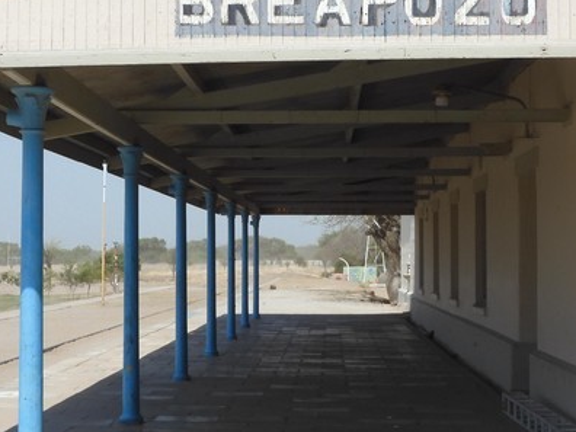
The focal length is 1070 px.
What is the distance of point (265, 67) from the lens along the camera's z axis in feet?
30.2

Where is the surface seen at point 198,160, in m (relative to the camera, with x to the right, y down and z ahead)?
(-1.19, -0.73, 14.33)

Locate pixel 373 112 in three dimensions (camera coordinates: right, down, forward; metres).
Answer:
(0.76, -0.92, 9.60)

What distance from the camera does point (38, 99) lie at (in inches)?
287

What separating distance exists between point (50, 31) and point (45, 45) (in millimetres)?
90

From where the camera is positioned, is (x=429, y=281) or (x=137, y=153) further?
(x=429, y=281)

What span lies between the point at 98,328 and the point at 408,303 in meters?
10.9

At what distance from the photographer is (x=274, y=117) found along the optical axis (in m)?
9.58

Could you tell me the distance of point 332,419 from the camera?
36.3 ft

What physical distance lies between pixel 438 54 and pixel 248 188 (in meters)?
13.6

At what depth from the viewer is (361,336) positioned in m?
22.4

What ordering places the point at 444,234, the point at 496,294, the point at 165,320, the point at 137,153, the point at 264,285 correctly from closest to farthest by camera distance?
the point at 137,153 < the point at 496,294 < the point at 444,234 < the point at 165,320 < the point at 264,285

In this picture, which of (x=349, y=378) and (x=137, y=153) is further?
(x=349, y=378)

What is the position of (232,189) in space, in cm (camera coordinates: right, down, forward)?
(-100, -47, 1928)

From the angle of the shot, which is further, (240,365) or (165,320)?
(165,320)

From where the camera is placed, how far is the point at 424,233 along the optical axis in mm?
24647

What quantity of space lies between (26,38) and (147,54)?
74cm

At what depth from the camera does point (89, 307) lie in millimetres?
35108

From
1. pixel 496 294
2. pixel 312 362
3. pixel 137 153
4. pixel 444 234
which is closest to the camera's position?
pixel 137 153

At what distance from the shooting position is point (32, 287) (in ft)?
24.3

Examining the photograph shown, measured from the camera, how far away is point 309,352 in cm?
1862

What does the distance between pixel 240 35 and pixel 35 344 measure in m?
2.66

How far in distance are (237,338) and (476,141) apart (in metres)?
8.72
